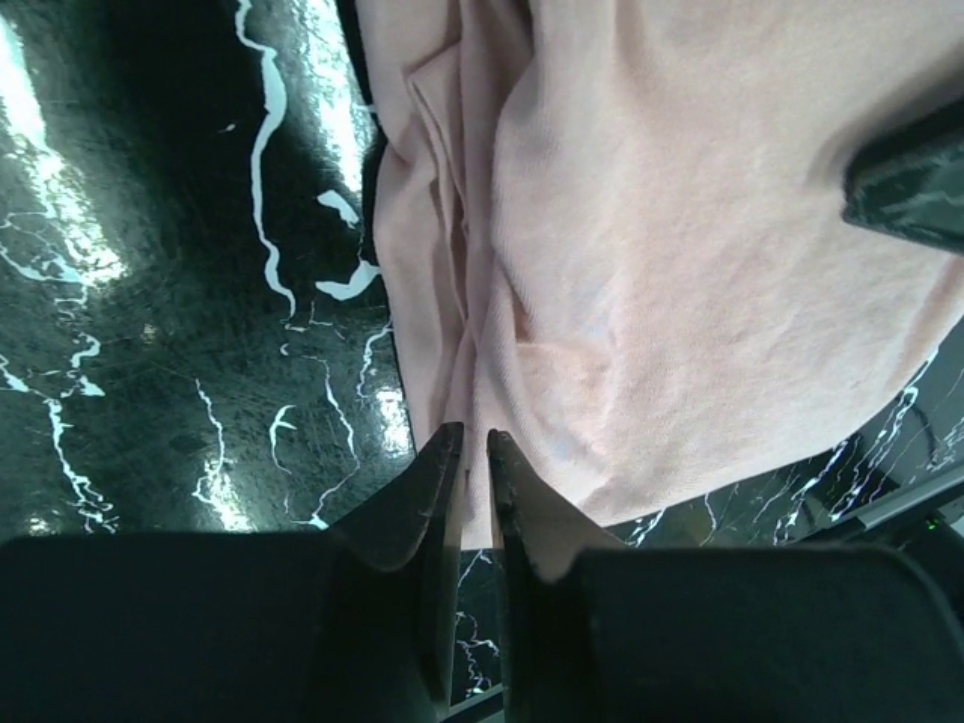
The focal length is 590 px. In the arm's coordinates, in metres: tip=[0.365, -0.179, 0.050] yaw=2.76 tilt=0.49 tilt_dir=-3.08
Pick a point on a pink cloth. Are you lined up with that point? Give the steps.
Pink cloth: pixel (630, 282)
Going straight down, the gripper lands at: (431, 374)
Gap right in the image ≈ 0.048 m
Gap up in the image ≈ 0.030 m
Image right, in the arm's axes = (cos(yaw), sin(yaw)) = (cos(2.76), sin(2.76)) = (-0.928, 0.372)
Image up, in the arm's axes = (-sin(yaw), cos(yaw)) = (-0.372, -0.928)
Move = gap right × image right + gap up × image up = 0.048 × (-0.928, 0.372) + 0.030 × (-0.372, -0.928) = (-0.056, -0.010) m
New position = tip + move = (0.365, -0.179) + (-0.056, -0.010) = (0.309, -0.189) m
Length of the move = √((-0.056)² + (-0.010)²) = 0.057 m
Lined up (within 0.02 m)? 0.057 ≥ 0.02, so no
